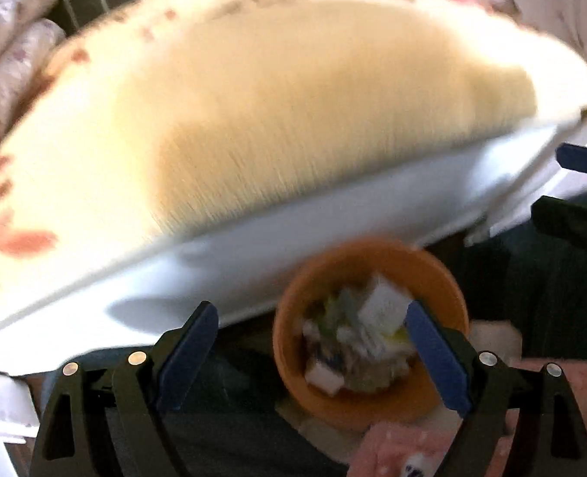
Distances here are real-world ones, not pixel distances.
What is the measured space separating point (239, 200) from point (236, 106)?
0.145 ft

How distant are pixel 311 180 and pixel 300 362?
303 millimetres

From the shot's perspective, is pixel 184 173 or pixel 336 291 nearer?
pixel 184 173

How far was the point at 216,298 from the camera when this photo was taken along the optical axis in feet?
1.134

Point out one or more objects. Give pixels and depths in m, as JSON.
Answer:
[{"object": "white side panel", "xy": [311, 235], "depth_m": 0.277}, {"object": "white box", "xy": [383, 309], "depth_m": 0.375}, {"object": "orange trash bin", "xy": [438, 265], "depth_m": 0.297}, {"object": "cream plush blanket", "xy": [268, 126], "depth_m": 0.111}]

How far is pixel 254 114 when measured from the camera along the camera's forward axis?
0.354 ft

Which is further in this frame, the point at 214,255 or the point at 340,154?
the point at 214,255

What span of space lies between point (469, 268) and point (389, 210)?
0.258 m

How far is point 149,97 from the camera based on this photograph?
0.104m

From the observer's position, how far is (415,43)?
0.369 ft

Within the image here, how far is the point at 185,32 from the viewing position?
0.143m

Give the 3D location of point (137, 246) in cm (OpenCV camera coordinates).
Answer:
(-8.2, 0.5, 12.2)

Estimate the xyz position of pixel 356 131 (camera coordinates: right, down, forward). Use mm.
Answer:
(30, -52, 120)

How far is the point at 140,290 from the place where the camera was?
0.244 m

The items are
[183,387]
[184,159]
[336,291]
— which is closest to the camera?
[183,387]

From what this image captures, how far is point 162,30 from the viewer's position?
0.648ft

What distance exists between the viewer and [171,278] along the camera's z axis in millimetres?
249

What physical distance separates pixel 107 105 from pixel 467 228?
2.216 ft
